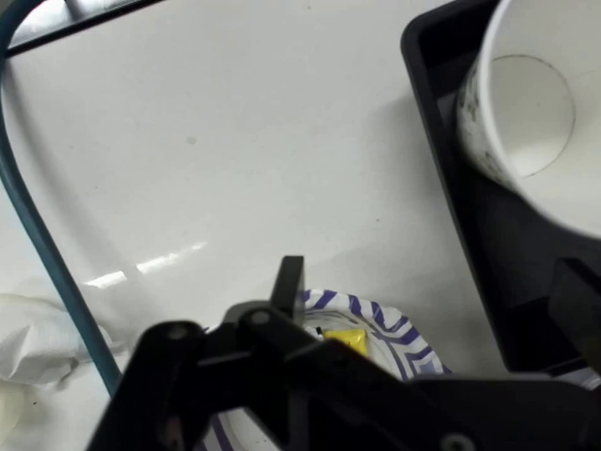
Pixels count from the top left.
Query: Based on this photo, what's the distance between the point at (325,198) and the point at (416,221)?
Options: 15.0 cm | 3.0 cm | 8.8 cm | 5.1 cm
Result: 5.1 cm
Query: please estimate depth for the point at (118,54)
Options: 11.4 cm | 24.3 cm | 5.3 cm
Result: 24.3 cm
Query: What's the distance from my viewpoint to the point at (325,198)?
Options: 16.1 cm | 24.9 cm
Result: 24.9 cm
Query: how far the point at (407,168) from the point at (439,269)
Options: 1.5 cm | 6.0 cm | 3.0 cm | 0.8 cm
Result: 6.0 cm
